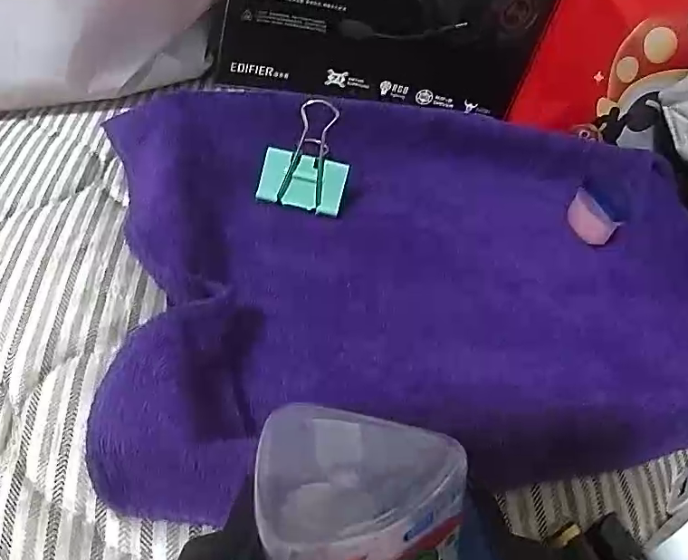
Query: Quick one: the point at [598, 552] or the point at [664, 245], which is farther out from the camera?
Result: Farther: the point at [664, 245]
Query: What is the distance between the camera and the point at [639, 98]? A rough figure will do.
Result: Close to 0.35 m.
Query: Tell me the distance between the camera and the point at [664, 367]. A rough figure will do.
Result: 0.26 m or so.
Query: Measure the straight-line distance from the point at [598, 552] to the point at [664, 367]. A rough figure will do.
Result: That's roughly 0.13 m.
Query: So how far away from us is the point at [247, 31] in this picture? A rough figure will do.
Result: Somewhere near 0.33 m.
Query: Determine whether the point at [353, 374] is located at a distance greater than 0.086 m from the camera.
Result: Yes.
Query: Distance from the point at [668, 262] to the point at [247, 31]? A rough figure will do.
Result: Roughly 0.31 m in a straight line.
